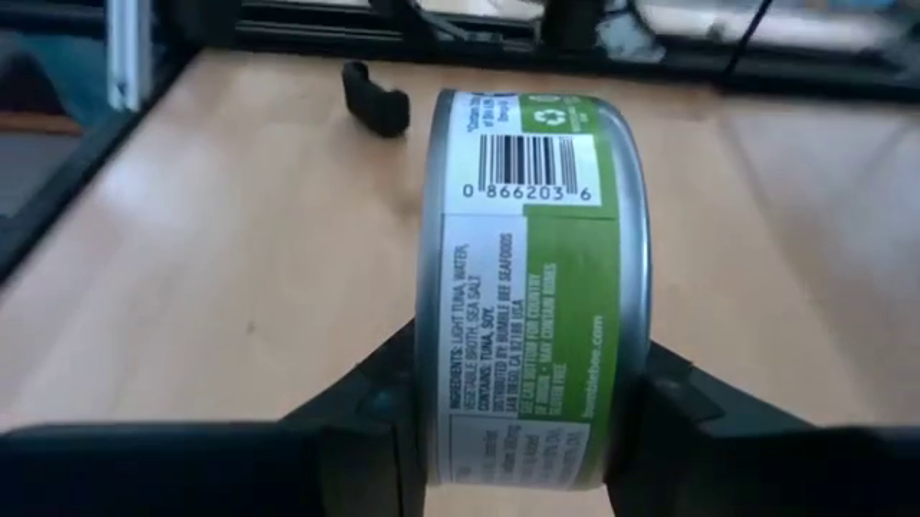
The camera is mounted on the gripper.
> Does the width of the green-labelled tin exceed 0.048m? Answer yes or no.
No
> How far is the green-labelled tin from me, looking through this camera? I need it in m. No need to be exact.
0.07
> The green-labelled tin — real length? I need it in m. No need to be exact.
0.07
